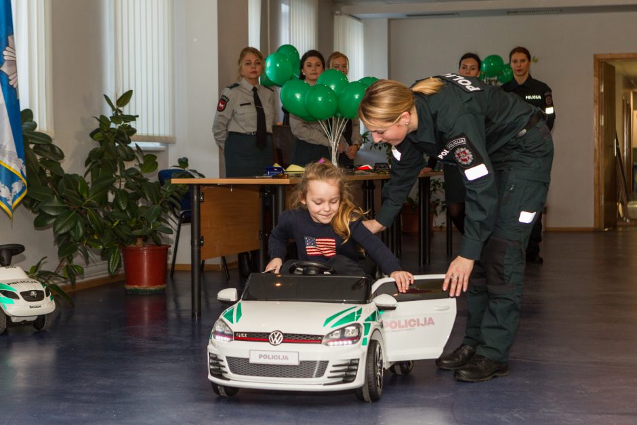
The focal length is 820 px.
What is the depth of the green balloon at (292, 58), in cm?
613.3
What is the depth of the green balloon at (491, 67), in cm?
851.6
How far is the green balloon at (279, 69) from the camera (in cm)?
591.8
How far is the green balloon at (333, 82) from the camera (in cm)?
566.4
